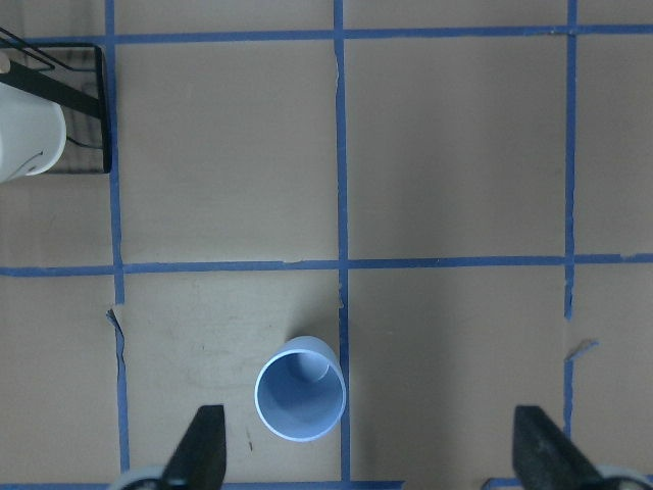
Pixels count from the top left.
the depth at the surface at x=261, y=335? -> 51.3 cm
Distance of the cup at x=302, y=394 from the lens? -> 49.1 cm
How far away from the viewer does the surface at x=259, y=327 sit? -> 51.4 cm
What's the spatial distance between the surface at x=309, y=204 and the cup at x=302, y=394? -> 20.0 cm
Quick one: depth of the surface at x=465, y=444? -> 51.0 cm
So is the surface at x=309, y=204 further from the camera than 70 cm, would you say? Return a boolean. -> false
